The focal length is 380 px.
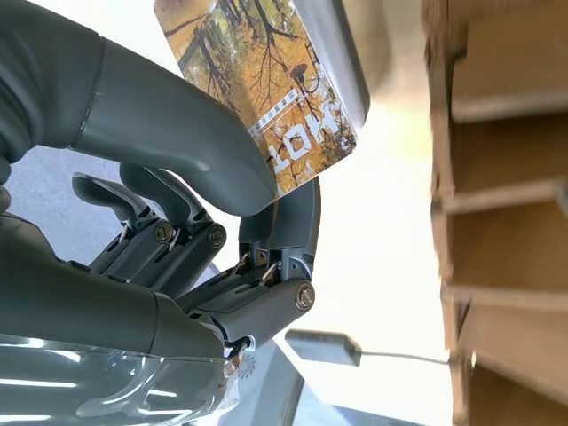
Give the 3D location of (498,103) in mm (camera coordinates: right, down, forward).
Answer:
(49, -25, 89)

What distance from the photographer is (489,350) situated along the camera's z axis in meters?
0.122

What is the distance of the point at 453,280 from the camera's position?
0.366 feet

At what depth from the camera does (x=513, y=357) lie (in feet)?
0.396

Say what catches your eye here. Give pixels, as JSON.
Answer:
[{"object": "room key card", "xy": [264, 98]}]

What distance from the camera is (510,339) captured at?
122 millimetres

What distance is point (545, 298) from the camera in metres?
0.101

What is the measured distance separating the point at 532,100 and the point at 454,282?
0.171ft

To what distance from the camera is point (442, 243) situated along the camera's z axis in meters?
0.107

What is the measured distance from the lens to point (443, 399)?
40.1 cm

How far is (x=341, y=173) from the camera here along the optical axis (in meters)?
0.246

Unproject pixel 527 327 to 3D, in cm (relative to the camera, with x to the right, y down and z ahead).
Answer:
(7.8, 3.7, 12.3)
